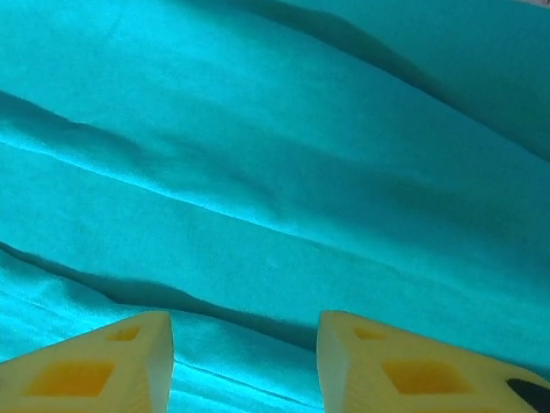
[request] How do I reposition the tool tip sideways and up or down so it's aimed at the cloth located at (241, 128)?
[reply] Left 0.0 centimeters, then up 1.9 centimeters.
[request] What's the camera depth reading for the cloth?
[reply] Roughly 14.2 centimeters.
